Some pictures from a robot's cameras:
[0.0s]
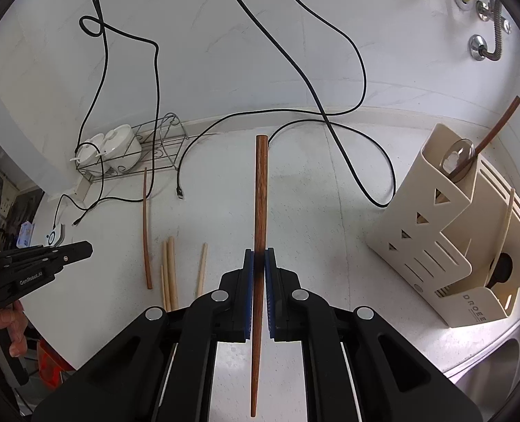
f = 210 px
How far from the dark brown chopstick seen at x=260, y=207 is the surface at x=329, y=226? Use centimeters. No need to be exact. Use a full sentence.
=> Going straight from the surface at x=329, y=226 to the dark brown chopstick seen at x=260, y=207 covers 19 cm.
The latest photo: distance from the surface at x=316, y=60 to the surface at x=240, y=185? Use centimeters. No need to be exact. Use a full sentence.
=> The segment joining the surface at x=316, y=60 and the surface at x=240, y=185 has a length of 26 cm.
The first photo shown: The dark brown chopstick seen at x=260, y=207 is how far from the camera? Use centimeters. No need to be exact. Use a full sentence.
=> The dark brown chopstick seen at x=260, y=207 sits 13 cm from the camera.
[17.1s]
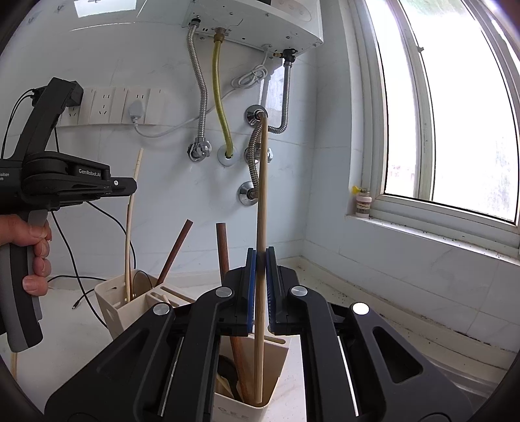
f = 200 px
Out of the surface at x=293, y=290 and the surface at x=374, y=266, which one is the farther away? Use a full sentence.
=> Between the surface at x=293, y=290 and the surface at x=374, y=266, the one lying at greater depth is the surface at x=374, y=266.
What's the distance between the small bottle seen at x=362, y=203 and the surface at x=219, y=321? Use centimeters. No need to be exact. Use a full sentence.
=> The direct distance between the small bottle seen at x=362, y=203 and the surface at x=219, y=321 works out to 52 cm.
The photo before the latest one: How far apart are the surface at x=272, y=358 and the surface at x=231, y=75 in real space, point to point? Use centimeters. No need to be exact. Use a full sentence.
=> From the surface at x=272, y=358 to the surface at x=231, y=75 it is 44 cm.
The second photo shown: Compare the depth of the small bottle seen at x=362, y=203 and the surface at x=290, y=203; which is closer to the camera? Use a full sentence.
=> Of the two, the small bottle seen at x=362, y=203 and the surface at x=290, y=203, the one nearest the camera is the small bottle seen at x=362, y=203.
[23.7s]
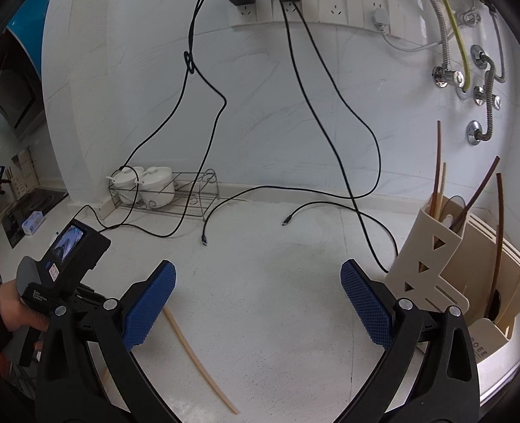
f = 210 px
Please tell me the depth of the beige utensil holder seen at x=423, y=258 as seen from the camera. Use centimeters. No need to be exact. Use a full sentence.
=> The beige utensil holder seen at x=423, y=258 appears at a camera distance of 16 cm.
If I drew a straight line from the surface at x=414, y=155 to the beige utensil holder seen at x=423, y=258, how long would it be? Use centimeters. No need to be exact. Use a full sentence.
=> The surface at x=414, y=155 and the beige utensil holder seen at x=423, y=258 sit about 31 cm from each other.
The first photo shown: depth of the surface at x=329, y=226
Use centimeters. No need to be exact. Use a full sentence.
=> In camera coordinates, the surface at x=329, y=226 has a depth of 29 cm.
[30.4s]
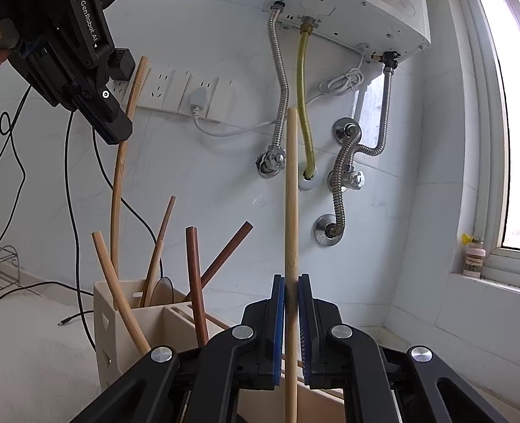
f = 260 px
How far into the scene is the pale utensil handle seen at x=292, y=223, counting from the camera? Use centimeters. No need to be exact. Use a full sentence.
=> The depth of the pale utensil handle seen at x=292, y=223 is 13 cm.
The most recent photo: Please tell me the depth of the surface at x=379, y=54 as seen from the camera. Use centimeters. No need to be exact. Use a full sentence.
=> In camera coordinates, the surface at x=379, y=54 has a depth of 47 cm.
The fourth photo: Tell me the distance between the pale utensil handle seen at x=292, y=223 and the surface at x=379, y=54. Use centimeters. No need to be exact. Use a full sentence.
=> The straight-line distance between the pale utensil handle seen at x=292, y=223 and the surface at x=379, y=54 is 56 cm.
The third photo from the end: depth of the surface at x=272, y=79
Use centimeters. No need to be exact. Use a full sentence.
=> From the lens, the surface at x=272, y=79 is about 49 cm away.
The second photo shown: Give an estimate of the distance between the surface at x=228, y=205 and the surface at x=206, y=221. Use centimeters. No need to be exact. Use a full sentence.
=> The distance from the surface at x=228, y=205 to the surface at x=206, y=221 is 7 cm.
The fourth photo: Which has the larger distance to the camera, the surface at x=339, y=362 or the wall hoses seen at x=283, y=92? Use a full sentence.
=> Between the wall hoses seen at x=283, y=92 and the surface at x=339, y=362, the one that lies farther from the camera is the wall hoses seen at x=283, y=92.
